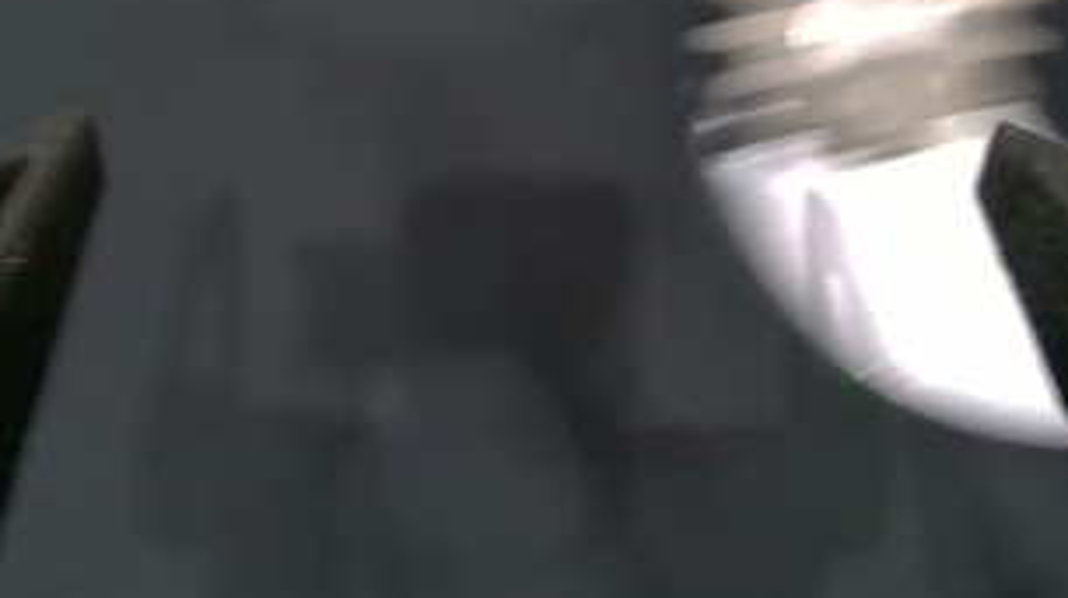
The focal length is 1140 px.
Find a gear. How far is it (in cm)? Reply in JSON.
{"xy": [863, 43], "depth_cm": 19.5}
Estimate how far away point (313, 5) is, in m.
0.20
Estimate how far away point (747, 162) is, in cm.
19.9
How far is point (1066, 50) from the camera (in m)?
0.20
